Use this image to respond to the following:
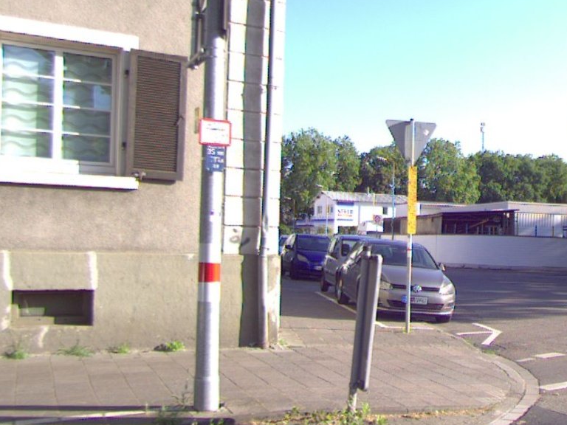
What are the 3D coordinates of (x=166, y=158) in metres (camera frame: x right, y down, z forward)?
(-1.31, -0.62, 9.18)

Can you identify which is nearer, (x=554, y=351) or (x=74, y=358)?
(x=74, y=358)

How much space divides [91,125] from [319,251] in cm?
1560

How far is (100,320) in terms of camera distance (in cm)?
897

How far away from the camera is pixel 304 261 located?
79.6ft

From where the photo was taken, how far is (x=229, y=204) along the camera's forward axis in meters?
9.48

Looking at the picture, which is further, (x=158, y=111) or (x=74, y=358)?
(x=158, y=111)

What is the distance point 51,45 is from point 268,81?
244cm

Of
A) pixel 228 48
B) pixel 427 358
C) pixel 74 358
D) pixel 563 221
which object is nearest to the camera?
pixel 74 358

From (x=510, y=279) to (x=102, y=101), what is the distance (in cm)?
1693

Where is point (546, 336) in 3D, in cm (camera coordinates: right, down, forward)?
(401, 185, 1061)

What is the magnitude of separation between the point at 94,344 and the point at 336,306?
19.5 ft

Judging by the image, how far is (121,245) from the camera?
9090mm

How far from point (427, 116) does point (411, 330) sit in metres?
3.26

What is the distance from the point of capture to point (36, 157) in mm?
9010

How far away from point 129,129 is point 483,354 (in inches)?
200

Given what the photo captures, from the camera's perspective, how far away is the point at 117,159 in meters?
9.10

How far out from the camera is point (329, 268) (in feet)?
59.4

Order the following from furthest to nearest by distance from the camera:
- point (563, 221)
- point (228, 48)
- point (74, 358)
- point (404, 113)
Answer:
1. point (563, 221)
2. point (404, 113)
3. point (228, 48)
4. point (74, 358)

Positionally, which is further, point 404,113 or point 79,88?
point 404,113

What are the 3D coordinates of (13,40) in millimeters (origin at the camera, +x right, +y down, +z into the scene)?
(-2877, -1824, 9029)

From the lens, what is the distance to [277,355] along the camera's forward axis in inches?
337

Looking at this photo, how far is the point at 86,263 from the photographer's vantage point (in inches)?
352
